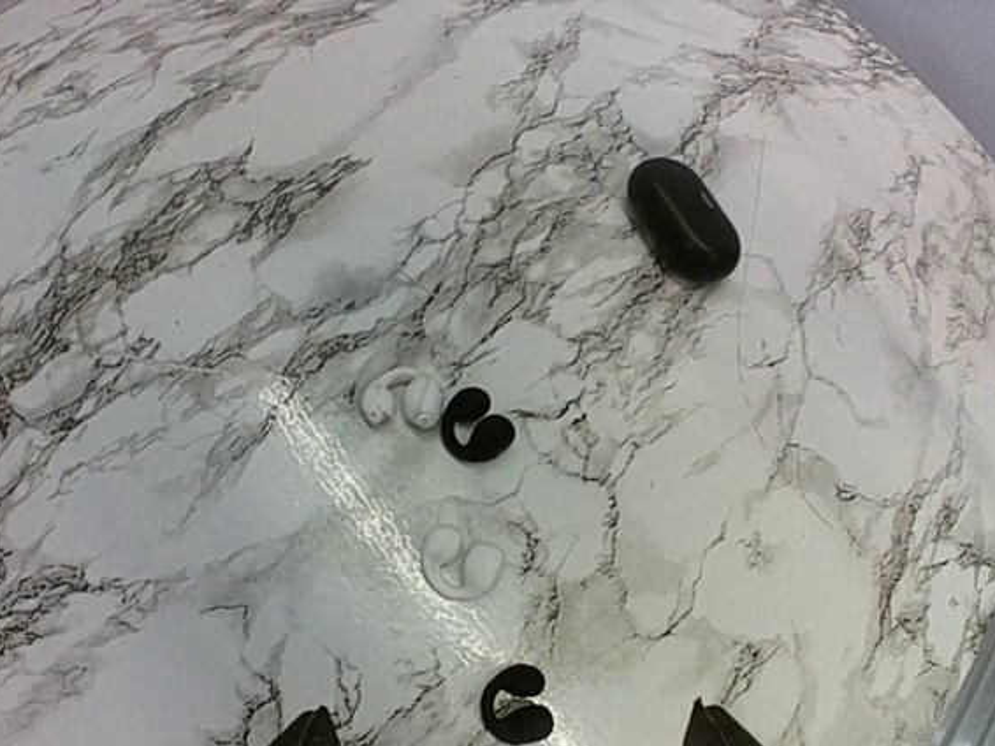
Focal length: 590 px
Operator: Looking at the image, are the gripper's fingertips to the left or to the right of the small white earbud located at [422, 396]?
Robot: right
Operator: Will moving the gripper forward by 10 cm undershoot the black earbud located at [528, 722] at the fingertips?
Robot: No
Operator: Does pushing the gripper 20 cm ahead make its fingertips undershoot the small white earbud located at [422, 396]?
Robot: No
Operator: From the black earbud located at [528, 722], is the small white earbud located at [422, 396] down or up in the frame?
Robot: up
